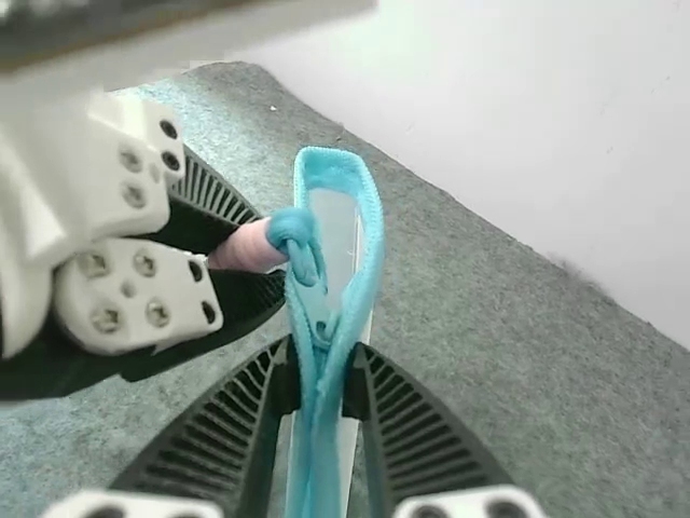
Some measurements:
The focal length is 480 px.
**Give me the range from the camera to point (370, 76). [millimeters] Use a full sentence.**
Point (370, 76) is at a depth of 525 millimeters.

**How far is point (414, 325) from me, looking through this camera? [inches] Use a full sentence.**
Along the camera's viewing axis, point (414, 325) is 15.1 inches out.

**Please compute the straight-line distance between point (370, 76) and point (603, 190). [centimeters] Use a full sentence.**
A straight line from point (370, 76) to point (603, 190) would be 26.3 centimeters long.

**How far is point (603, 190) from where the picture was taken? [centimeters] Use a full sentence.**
Point (603, 190) is at a depth of 41.6 centimeters.

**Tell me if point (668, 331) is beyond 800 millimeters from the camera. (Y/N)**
N

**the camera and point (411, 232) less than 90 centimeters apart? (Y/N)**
Y

